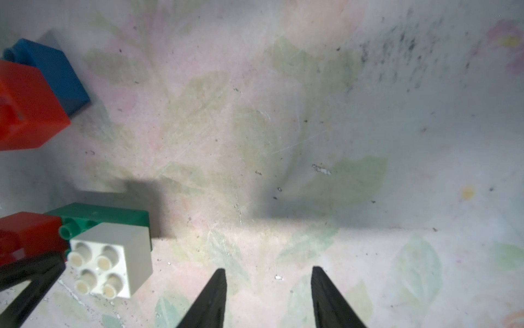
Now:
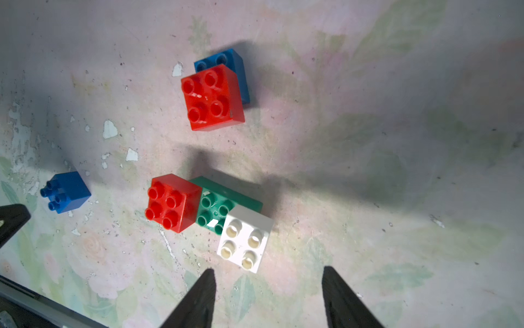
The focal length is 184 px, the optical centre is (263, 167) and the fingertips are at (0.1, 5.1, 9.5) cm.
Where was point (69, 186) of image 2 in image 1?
out of view
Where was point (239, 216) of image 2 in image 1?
[84, 237]
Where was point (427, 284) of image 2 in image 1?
[337, 240]
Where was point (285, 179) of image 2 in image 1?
[159, 176]
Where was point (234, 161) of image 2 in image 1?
[100, 173]
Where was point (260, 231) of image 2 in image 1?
[111, 247]
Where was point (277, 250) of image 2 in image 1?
[182, 258]
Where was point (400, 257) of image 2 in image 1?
[301, 222]
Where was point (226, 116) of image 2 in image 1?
[16, 120]
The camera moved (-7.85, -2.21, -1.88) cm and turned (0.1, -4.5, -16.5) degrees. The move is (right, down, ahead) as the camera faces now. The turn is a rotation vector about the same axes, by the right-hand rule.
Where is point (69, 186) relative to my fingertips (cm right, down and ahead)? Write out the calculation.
In image 1: out of view, so can't triangulate
Depth ≈ 20.4 cm
Right of the camera = (x - centre x) · depth / focal length = (69 - 263) · 20.4 / 184 = -21.5 cm
Down from the camera = (y - centre y) · depth / focal length = (186 - 167) · 20.4 / 184 = 2.1 cm
Offset = (right, down, depth) - fingertips = (-21.5, 2.1, 20.4) - (0.1, 5.1, 9.5) = (-21.6, -3.0, 10.9) cm
Is that point where the fingertips would close? no
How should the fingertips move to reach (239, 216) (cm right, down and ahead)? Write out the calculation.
In image 1: (84, 237)
Lens distortion: small
Corrected for the turn = (84, 237) rotated by (-0.1, 4.5, 16.5) degrees = (99, 184)
Shift in x = 99 - 239 = -140 px
Pixels from centre = 99 - 263 = -164 px
Depth = (focal length · move right - pixels from centre · move ahead) / shift = (184 · (-7.85) - (-164) · (-1.88)) / (-140) = (-1444.4 - 308.32) / (-140) = -1752.72 / (-140) = 12.5 cm
Right of the camera ≈ -1.6 cm
Down from the camera ≈ 3.1 cm
Offset = (right, down, depth) - fingertips = (-1.6, 3.1, 12.5) - (0.1, 5.1, 9.5) = (-1.7, -2.0, 3.0) cm
Is that point where the fingertips would close? no
